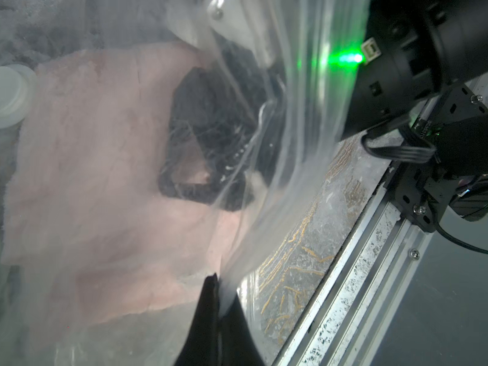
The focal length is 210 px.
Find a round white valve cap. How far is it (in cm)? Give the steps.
Location: (2, 92)
Edge pixels: (0, 66), (8, 126)
Size in pixels = √((8 - 0)² + (126 - 66)²) = 61 px
Physical size ≈ 5.4 cm
Depth = focal length × physical size / size in pixels = 210 × 5.4 / 61 = 18.6 cm
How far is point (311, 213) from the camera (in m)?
0.23
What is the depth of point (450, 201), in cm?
25.5
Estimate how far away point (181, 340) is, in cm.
18.9
